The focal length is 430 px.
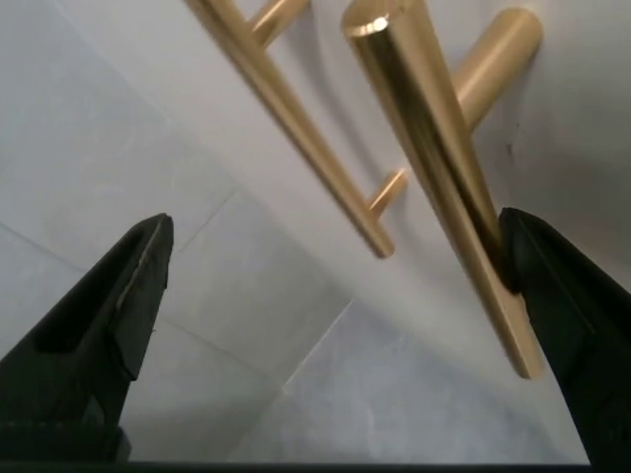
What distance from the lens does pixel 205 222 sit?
1.926 ft

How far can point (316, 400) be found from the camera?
2.664ft

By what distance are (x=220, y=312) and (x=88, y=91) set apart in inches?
14.36

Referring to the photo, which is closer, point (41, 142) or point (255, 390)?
point (41, 142)

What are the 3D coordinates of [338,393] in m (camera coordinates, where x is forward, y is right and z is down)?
(0.794, 0.041, 0.287)

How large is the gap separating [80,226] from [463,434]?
0.60 m

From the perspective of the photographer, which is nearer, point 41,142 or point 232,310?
point 41,142

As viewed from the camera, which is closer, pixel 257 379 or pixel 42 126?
pixel 42 126

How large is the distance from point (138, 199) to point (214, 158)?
4.17 inches

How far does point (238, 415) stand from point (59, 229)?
49.9 cm

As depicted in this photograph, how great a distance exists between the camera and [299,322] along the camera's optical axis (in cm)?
79.0

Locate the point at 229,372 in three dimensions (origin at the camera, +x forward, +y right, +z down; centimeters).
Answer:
(74.1, -14.9, 23.4)

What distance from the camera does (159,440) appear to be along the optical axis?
72.0 cm

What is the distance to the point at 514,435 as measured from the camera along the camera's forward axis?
623 mm

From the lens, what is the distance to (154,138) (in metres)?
0.50

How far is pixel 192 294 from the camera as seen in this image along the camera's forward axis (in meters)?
0.62

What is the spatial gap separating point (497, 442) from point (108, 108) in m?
0.67

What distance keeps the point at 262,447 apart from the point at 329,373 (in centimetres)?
19.2

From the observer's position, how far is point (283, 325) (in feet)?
2.52

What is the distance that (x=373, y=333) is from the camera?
2.693ft

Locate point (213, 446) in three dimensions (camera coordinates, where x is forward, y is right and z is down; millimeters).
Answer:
(807, -192, 394)
